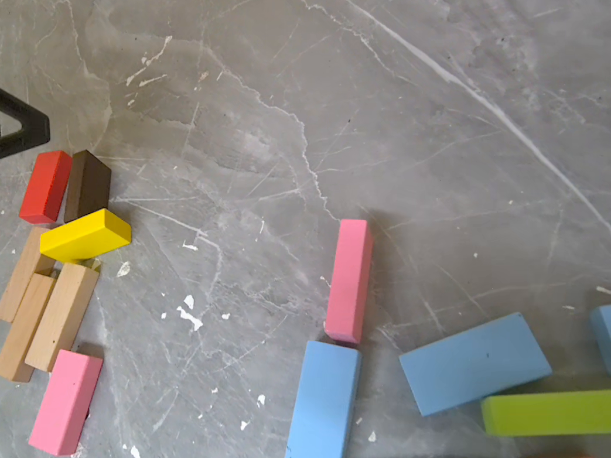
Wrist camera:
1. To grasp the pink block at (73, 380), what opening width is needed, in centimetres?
3.2 cm.
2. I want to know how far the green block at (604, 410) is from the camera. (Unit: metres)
0.156 m.
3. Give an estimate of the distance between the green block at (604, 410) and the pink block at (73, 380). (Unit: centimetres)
28.3 cm.
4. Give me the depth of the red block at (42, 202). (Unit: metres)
0.339 m.
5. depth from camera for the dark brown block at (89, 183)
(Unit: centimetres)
31.7 cm.
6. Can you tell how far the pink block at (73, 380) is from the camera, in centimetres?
26.5 cm.
